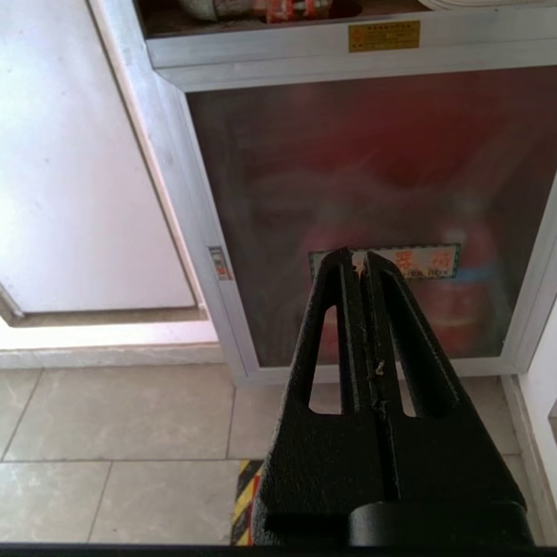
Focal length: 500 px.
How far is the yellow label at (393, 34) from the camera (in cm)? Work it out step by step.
Real size ~ 9.2 cm
Opposite edges: (349, 38), (419, 33)
Size in the image = sqrt((419 - 349)**2 + (38 - 33)**2) = 70 px
Depth = focal length * real size / size in the image = 500 * 9.2 / 70 = 65.7 cm
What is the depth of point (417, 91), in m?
0.711
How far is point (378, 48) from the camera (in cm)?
66.6
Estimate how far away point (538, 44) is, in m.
0.662
